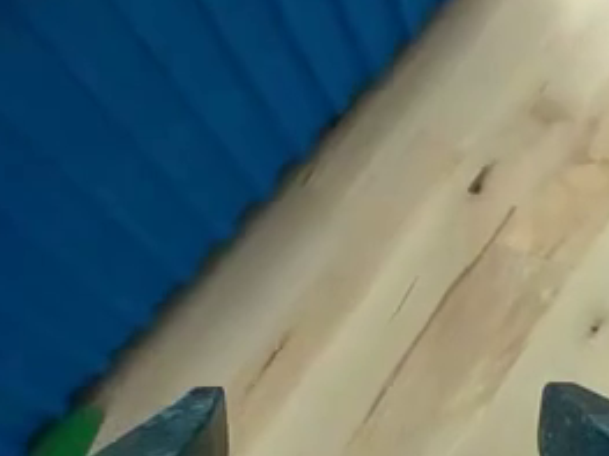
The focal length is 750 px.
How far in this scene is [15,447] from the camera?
1.249 feet

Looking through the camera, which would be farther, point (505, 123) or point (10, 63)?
point (505, 123)

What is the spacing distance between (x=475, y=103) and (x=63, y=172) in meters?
0.220

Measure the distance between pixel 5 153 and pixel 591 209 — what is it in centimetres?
24.9

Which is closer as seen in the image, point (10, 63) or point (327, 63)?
point (10, 63)

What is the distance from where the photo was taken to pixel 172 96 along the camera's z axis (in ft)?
1.140

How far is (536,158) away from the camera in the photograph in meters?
0.367

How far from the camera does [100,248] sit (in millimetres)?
359

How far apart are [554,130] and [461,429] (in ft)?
0.530

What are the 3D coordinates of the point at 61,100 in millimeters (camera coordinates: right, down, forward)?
(-97, -50, 308)

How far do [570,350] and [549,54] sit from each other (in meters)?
0.184

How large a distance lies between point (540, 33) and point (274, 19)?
156 millimetres

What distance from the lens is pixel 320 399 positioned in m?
0.342

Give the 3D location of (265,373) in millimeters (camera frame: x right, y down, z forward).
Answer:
(-19, 73, 368)

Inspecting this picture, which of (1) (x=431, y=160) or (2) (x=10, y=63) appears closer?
(2) (x=10, y=63)

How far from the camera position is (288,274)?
403mm

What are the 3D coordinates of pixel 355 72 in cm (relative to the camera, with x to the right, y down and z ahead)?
(2.9, -8.6, 42.7)

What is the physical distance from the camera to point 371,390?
0.331 metres

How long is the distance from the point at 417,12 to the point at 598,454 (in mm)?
383

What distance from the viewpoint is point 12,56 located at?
0.937 ft

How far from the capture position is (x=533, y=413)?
28.7cm
